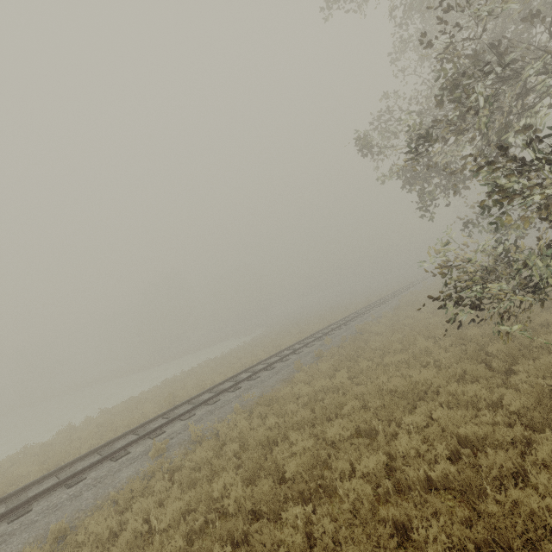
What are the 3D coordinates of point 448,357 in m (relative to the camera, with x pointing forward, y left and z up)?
(9.33, -5.84, -2.75)

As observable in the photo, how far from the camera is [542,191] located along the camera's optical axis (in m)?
4.66

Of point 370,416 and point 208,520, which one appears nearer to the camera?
point 208,520

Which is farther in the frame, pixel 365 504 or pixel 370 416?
pixel 370 416

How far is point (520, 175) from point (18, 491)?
49.9 feet

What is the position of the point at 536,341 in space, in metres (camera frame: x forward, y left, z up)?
(8.12, -7.68, -1.94)

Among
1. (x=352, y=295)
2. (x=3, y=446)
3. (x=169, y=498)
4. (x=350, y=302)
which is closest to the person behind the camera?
(x=169, y=498)

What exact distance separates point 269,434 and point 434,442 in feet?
13.1

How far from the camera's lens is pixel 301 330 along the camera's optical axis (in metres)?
27.9

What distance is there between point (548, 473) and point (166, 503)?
291 inches

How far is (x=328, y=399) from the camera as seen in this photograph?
30.1 feet

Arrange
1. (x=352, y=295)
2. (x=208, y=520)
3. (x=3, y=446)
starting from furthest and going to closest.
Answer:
(x=352, y=295), (x=3, y=446), (x=208, y=520)

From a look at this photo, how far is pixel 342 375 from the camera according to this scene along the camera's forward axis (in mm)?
10492

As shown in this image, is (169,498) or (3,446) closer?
(169,498)

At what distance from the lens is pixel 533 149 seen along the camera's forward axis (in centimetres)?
411

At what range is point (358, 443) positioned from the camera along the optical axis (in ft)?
20.4

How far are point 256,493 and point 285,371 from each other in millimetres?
8489

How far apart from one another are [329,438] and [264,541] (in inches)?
127

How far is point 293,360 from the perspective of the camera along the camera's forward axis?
49.1ft
